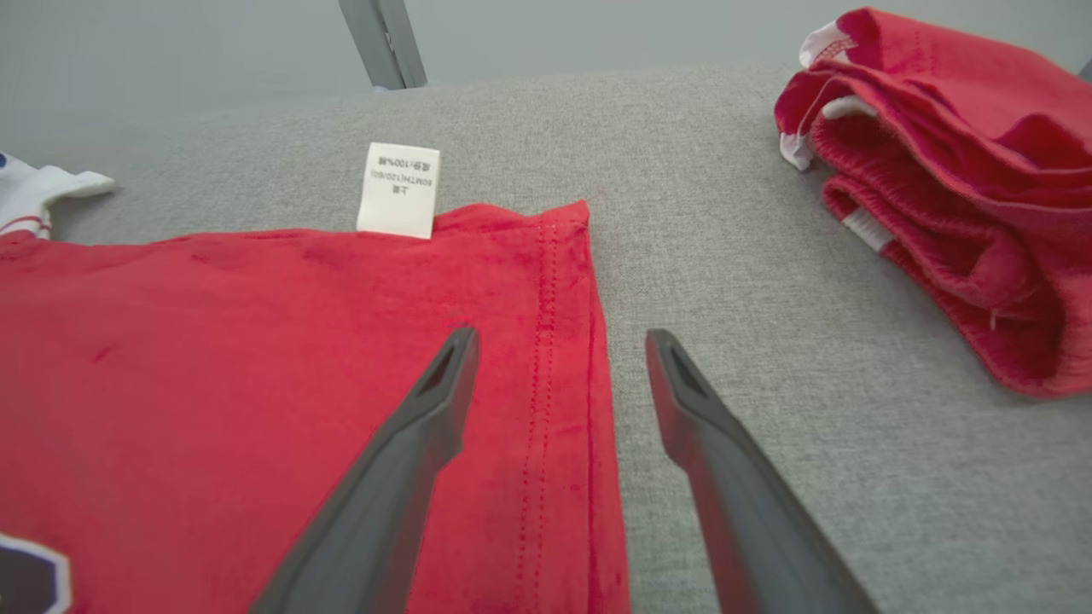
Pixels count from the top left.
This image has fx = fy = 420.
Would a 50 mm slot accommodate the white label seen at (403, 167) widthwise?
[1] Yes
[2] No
[1]
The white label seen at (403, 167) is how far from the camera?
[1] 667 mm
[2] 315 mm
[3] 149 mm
[3]
